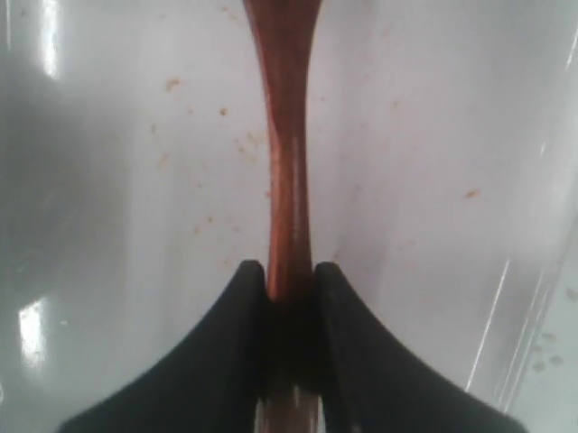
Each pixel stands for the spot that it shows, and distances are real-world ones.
The spot at pixel (41, 236) to the spot at pixel (256, 137), how far? A rough figure will do. 8 cm
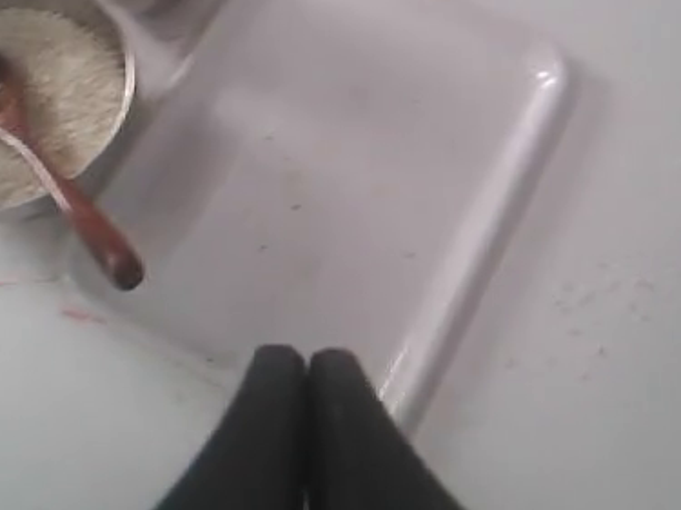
The spoon at (68, 200) to the spot at pixel (609, 24), how far? A rough figure will do. 33 cm
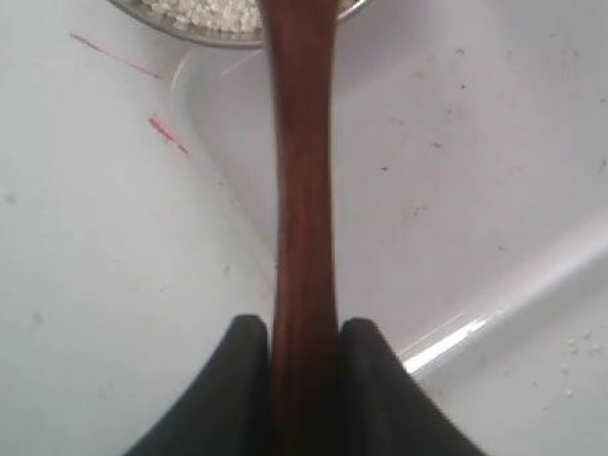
The spot at pixel (81, 114) to the spoon at (303, 197), how far? A rough figure will do. 21 cm
